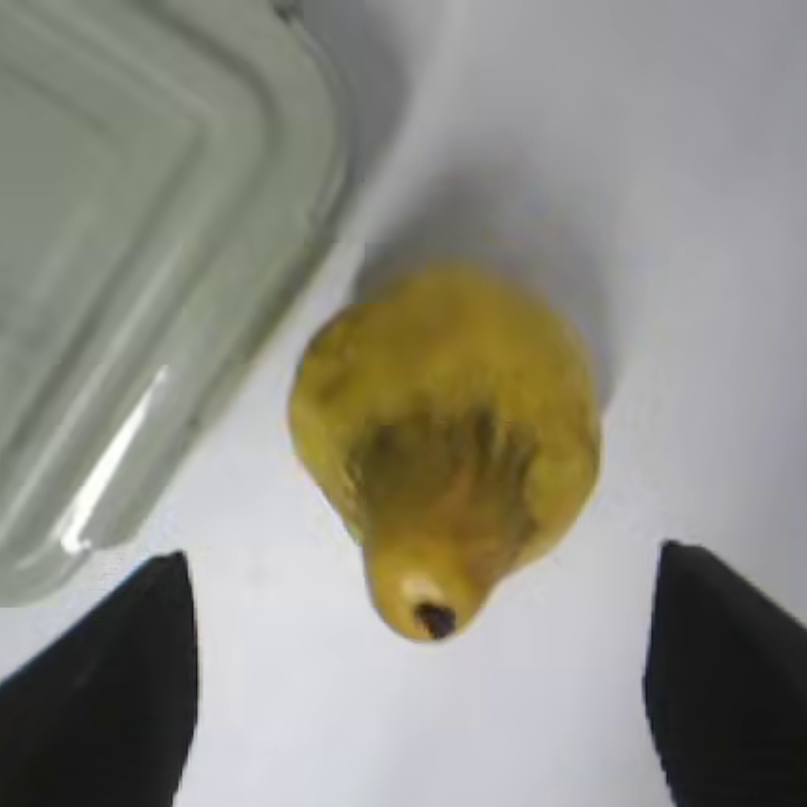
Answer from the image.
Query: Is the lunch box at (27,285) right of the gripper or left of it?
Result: Left.
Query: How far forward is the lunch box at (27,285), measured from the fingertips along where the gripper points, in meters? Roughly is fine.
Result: 0.08 meters.
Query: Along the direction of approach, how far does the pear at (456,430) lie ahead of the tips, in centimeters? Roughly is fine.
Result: 6 centimeters.
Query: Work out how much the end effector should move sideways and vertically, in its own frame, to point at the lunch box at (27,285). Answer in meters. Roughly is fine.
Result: Left: 0.08 meters, then up: 0.02 meters.
